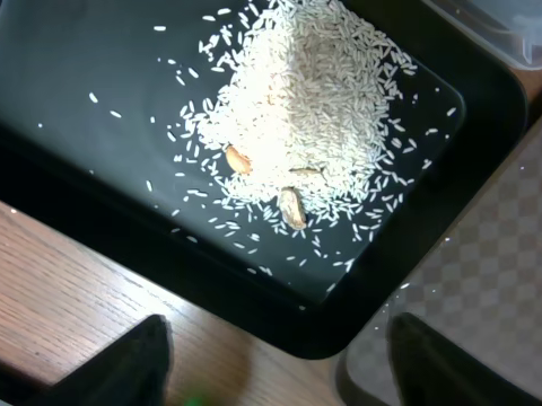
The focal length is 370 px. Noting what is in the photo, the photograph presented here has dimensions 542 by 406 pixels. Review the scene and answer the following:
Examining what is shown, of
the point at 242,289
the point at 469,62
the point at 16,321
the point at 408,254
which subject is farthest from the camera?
the point at 16,321

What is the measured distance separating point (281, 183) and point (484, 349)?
7.51 inches

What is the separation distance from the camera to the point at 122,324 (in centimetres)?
25.6

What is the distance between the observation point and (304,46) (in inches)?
7.72

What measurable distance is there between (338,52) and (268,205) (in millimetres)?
95

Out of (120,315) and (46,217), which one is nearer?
(46,217)

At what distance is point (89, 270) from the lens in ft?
0.797

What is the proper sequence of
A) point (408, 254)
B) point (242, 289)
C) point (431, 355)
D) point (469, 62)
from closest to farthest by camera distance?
point (431, 355), point (469, 62), point (408, 254), point (242, 289)

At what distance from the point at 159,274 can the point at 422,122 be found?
17.2 centimetres

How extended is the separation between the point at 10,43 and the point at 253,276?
19.1 cm

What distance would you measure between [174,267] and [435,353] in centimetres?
16.9

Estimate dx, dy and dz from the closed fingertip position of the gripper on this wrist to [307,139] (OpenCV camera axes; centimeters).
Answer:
(2.0, -7.0, 11.4)

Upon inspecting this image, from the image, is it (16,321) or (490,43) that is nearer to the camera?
(490,43)

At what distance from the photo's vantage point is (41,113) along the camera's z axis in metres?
0.209

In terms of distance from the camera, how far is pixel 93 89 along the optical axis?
20.5 cm

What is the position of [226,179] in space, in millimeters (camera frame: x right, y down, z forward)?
(-26, -14, 220)

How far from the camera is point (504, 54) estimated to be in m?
0.195

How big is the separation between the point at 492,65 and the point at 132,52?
0.182 meters

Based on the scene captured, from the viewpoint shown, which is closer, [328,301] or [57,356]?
[328,301]

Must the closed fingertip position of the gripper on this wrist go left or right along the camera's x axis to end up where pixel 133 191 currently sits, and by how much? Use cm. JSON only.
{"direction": "left", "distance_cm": 8.4}

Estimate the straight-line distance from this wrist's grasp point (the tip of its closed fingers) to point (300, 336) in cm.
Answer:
14.3

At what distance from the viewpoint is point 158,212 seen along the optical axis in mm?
227

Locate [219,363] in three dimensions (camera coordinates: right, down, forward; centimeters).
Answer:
(-3.7, 11.7, 26.6)

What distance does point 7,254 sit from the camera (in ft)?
0.786

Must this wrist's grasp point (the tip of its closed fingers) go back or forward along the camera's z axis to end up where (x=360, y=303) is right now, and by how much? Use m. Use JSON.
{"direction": "forward", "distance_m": 0.123}

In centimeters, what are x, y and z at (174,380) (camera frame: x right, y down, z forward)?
(-7.1, 13.2, 27.1)

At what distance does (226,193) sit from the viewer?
0.223 meters
